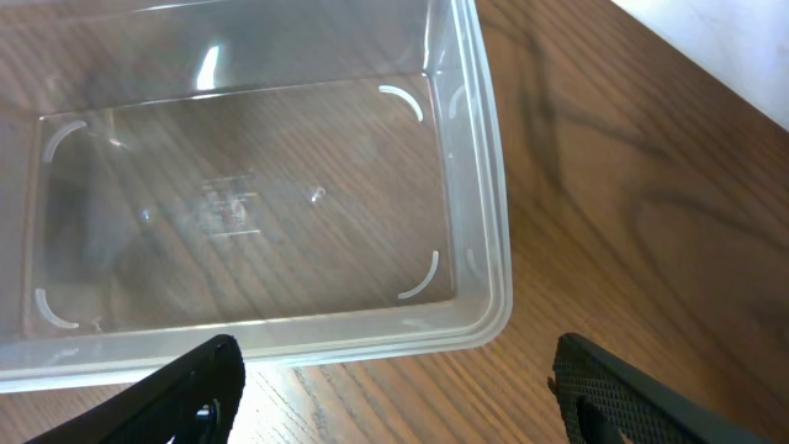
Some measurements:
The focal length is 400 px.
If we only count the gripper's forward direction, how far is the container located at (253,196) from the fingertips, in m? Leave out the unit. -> 0.185
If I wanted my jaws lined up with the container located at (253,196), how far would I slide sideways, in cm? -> left by 9.6
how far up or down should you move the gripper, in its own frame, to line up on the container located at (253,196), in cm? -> down by 2.8
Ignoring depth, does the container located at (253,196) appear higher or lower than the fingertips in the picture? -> higher
